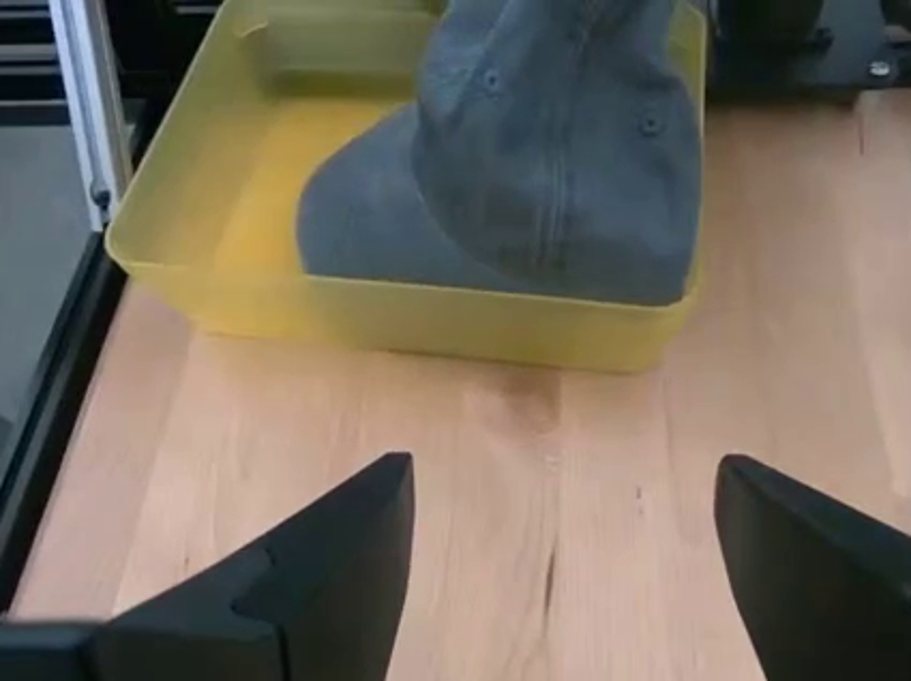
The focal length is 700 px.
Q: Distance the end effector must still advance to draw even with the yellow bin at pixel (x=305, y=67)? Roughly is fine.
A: 14 inches.
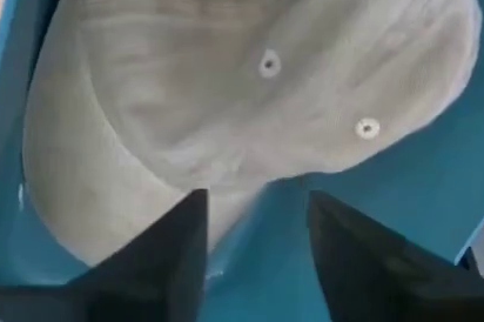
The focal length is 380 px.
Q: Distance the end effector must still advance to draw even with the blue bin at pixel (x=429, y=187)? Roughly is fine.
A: 2 inches.
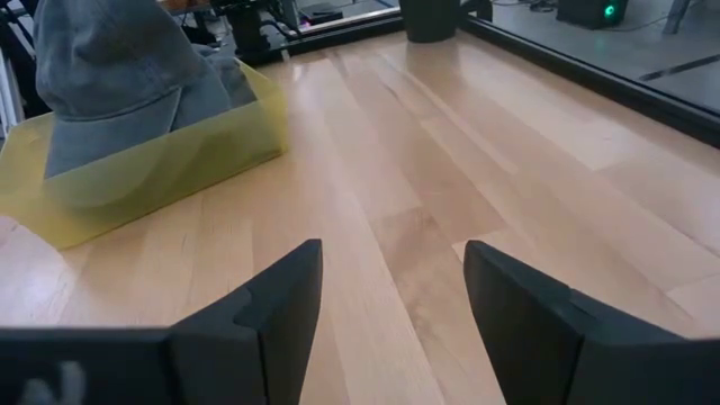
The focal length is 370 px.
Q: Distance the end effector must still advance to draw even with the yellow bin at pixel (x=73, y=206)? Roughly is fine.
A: 8 inches.
